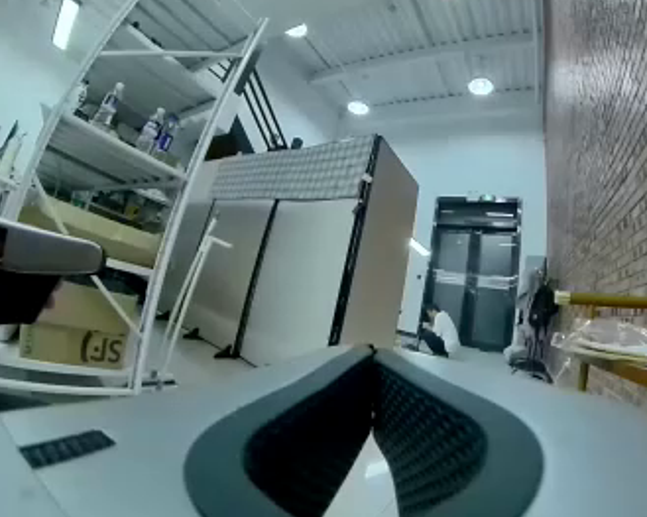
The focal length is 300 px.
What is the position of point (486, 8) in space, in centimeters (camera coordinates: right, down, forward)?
(284.1, -444.6, 363.3)

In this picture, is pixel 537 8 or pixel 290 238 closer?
pixel 290 238

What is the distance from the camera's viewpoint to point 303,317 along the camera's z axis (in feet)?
6.501

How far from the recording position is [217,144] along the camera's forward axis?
4493mm

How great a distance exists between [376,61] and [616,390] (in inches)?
278.08

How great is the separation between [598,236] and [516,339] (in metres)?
3.809

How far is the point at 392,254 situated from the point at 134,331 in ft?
5.632

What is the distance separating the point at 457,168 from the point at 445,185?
51.1 centimetres

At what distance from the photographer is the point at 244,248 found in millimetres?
2551

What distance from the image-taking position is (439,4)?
389.9 centimetres

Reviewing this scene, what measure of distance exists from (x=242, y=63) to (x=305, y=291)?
1.411 m

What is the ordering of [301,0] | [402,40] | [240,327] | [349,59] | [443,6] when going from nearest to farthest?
[301,0], [240,327], [443,6], [402,40], [349,59]

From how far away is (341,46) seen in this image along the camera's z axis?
5655 millimetres

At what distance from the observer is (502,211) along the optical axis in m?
5.492

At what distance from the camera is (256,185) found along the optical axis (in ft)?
8.730

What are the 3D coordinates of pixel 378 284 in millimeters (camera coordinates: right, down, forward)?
(386, 188, 2107)

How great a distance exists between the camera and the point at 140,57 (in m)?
1.039

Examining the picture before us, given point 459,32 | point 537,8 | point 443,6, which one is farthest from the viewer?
point 459,32

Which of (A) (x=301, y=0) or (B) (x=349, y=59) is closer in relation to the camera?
(A) (x=301, y=0)

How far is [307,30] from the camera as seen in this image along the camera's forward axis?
535.6 cm

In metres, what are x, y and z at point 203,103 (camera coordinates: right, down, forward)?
(-0.635, -0.759, 1.356)

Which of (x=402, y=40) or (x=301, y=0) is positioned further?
(x=402, y=40)

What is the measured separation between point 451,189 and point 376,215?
5.025 m
